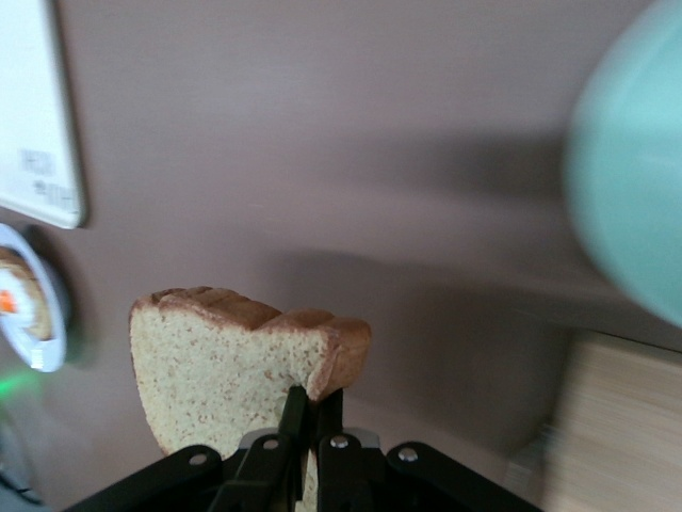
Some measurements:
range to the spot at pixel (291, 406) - 14.2 cm.
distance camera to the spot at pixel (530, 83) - 20.5 cm.
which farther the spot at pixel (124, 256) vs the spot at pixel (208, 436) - The spot at pixel (124, 256).
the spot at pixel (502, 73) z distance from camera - 21.1 cm.
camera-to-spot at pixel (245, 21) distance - 28.7 cm.
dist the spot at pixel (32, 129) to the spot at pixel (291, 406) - 53.2 cm.
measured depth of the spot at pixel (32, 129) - 48.6 cm.
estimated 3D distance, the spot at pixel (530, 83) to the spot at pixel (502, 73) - 1.5 cm.
